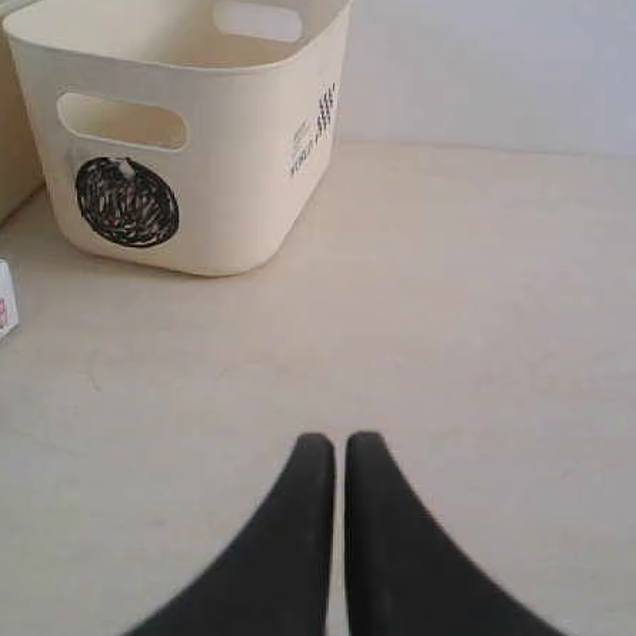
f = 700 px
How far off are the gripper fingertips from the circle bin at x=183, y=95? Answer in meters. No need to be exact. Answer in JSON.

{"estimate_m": 0.31}

